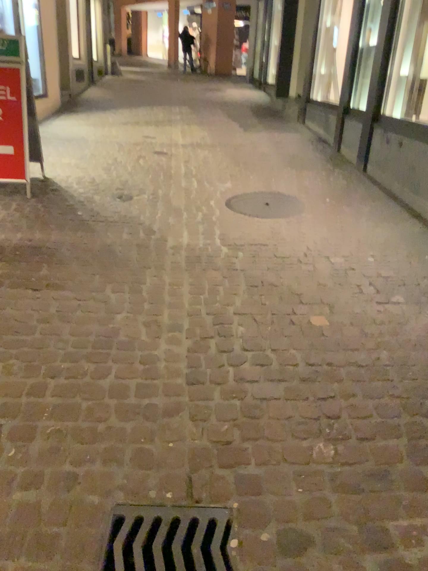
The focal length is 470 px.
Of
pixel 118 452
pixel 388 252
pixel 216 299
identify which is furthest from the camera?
pixel 388 252

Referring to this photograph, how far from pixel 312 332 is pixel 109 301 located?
106 cm

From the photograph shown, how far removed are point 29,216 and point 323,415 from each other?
2673 mm

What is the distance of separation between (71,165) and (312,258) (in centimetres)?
287

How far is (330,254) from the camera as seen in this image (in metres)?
3.16

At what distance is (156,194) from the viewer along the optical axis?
4230 millimetres

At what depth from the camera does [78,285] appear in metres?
2.63

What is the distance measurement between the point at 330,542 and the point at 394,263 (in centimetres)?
210

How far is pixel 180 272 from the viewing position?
287 cm

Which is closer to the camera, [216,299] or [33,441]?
[33,441]

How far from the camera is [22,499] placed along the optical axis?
56.4 inches

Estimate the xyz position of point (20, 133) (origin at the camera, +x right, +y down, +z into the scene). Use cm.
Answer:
(-153, -115, 374)

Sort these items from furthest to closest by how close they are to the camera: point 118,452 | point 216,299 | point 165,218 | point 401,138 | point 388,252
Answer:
point 401,138
point 165,218
point 388,252
point 216,299
point 118,452

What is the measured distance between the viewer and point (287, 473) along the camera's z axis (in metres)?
1.57

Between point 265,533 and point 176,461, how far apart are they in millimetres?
386

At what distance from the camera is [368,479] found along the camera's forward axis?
60.6 inches

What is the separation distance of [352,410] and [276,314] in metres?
0.74

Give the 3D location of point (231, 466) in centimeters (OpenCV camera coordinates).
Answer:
(6, 63, 160)

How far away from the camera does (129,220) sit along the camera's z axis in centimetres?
359

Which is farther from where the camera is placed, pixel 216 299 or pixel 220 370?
pixel 216 299

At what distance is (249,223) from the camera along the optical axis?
3.67m

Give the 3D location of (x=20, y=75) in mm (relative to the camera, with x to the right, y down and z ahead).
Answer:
(-1488, -1567, 3641)

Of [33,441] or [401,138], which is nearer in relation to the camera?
[33,441]
